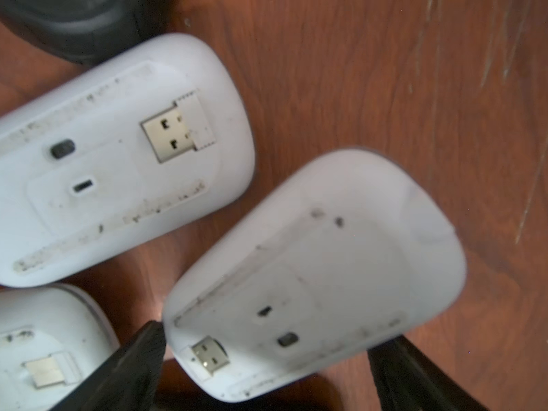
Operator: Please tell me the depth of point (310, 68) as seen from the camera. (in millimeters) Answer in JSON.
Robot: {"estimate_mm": 89}
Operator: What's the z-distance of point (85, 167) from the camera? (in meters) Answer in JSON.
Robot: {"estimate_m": 0.075}
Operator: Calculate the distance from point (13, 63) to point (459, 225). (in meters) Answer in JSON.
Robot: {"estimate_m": 0.196}
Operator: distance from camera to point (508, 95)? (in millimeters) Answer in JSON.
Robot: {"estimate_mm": 94}
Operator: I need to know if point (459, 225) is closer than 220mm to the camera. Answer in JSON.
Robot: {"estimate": true}
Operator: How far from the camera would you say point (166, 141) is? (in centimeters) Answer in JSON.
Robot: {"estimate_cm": 7.4}
